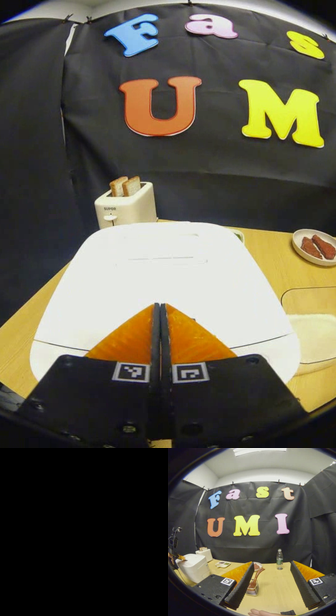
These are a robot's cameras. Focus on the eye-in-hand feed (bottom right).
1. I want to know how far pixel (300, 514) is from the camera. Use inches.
33.7 inches
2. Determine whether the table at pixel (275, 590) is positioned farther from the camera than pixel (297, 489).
no
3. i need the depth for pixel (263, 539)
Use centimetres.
91.2 centimetres
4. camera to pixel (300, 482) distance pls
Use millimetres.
972 millimetres
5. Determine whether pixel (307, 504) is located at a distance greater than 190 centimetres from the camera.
no
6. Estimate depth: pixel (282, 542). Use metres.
0.863 metres
